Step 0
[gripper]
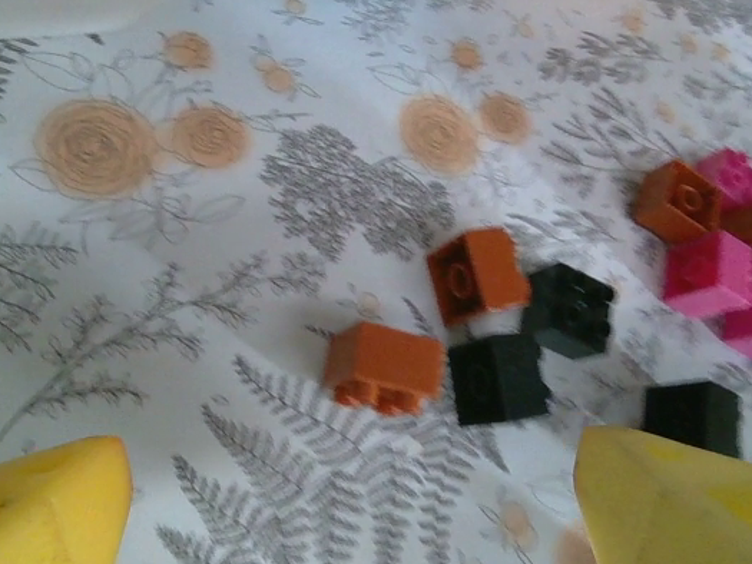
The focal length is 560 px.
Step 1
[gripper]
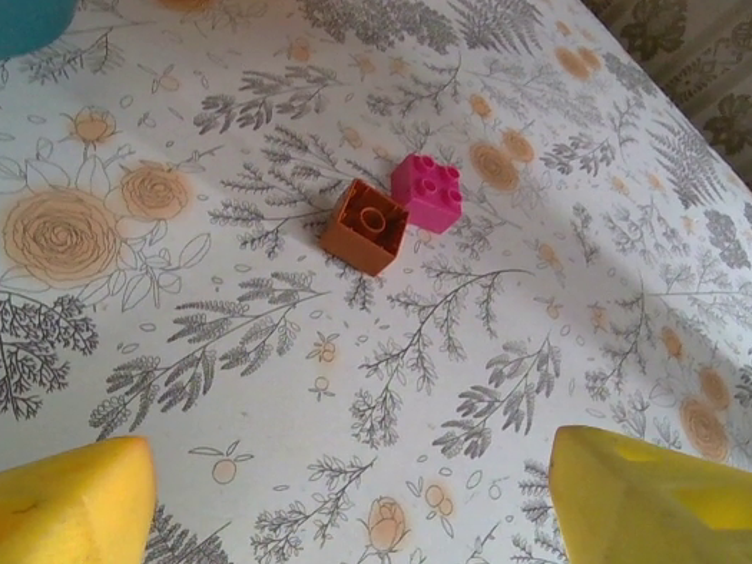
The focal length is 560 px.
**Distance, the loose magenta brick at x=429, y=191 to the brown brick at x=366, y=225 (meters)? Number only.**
0.05

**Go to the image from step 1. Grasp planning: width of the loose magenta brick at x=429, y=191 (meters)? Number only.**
0.04

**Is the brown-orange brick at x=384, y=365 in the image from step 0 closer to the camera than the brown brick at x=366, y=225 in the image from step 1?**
Yes

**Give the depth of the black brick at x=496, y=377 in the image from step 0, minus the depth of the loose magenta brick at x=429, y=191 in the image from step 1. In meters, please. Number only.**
-0.08

